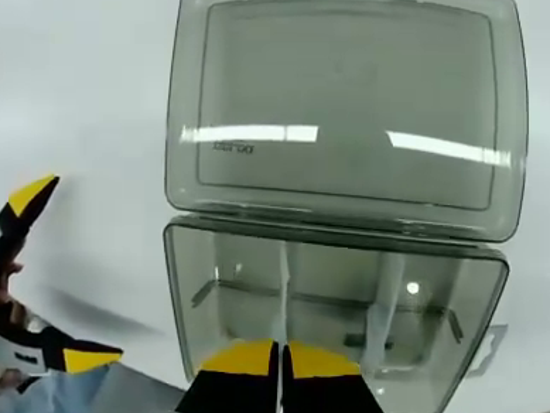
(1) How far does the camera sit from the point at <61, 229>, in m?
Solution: approx. 0.234 m
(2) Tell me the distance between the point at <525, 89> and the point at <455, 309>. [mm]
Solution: approx. 126 mm
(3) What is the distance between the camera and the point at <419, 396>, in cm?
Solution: approx. 17.7 cm
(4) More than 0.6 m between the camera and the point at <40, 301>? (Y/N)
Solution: N
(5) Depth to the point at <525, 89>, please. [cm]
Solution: approx. 8.9 cm
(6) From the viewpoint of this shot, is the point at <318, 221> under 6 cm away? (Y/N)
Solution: N
